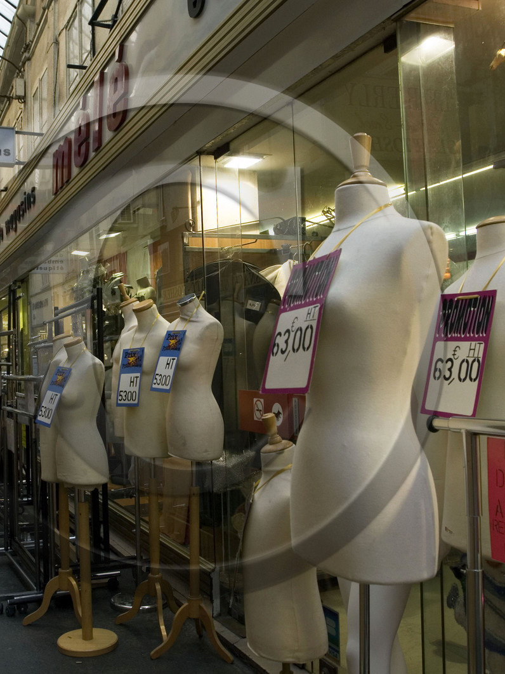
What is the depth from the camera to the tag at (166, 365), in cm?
346.0
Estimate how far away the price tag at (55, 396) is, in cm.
340.0
